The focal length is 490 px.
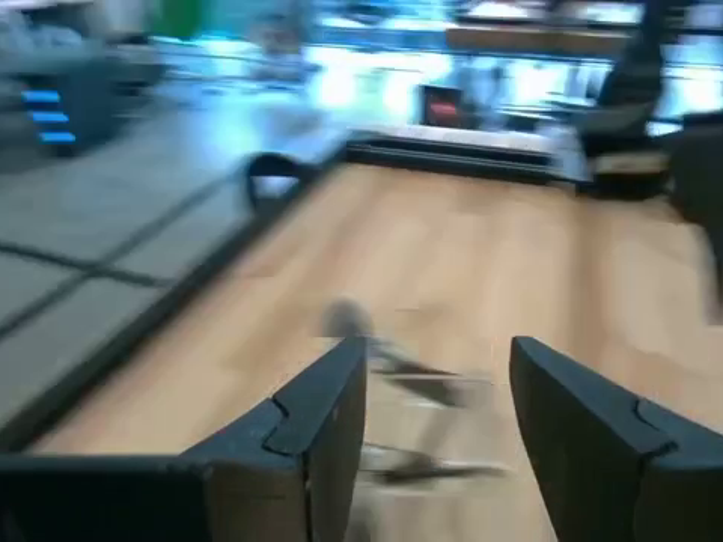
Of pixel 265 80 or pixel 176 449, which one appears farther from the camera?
pixel 265 80

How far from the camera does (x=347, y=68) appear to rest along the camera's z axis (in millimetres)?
4020

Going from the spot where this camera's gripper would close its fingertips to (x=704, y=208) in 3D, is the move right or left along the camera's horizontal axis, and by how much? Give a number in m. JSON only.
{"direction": "right", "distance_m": 0.125}

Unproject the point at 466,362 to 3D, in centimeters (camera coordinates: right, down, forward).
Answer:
(8.1, 7.1, 37.2)

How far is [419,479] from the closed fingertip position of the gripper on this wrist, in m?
0.216

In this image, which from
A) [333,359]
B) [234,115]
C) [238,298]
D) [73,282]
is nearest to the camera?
[333,359]

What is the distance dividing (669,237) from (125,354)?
1.764 ft

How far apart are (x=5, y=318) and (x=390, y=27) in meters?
3.286

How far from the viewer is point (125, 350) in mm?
391

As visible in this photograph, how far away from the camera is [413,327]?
0.409 m

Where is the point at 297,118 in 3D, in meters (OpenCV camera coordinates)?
(-0.439, -1.062, 3.443)

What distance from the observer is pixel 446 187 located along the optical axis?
628mm

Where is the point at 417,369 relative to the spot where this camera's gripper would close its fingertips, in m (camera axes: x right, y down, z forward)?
(0.025, 0.055, 0.261)

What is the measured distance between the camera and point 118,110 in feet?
10.660

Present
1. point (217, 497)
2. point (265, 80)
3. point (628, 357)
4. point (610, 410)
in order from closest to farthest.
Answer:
1. point (217, 497)
2. point (610, 410)
3. point (628, 357)
4. point (265, 80)

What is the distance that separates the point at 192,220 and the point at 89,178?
0.892 meters

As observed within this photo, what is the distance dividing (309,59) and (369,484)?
417.1 centimetres

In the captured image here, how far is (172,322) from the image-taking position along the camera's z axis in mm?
430

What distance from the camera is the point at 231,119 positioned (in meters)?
3.475

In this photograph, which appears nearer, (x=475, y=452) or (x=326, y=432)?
(x=326, y=432)

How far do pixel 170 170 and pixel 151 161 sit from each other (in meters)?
0.210

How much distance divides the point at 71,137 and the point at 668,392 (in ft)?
11.202

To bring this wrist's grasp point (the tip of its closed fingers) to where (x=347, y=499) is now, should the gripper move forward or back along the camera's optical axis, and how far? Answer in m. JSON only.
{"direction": "back", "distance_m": 0.023}

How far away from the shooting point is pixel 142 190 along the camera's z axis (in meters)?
2.575

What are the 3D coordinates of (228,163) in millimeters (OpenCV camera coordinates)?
(-749, -609, 2831)

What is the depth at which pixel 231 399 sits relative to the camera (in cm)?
35.6

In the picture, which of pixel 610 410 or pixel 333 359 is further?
pixel 333 359
